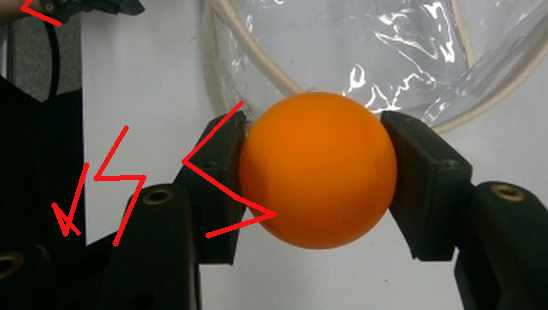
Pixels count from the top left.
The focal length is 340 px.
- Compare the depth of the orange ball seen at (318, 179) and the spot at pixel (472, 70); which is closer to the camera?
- The orange ball seen at (318, 179)
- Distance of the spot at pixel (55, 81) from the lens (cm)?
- 57.2 cm
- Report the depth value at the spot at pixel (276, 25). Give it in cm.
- 34.8 cm
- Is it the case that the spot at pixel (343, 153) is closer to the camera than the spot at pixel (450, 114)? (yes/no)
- Yes
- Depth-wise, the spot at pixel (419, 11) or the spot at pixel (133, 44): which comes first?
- The spot at pixel (419, 11)
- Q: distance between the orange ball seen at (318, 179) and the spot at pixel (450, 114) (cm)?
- 27.7 cm
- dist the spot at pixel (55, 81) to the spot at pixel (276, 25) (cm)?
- 42.8 cm
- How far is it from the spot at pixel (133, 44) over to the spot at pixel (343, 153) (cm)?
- 35.6 cm
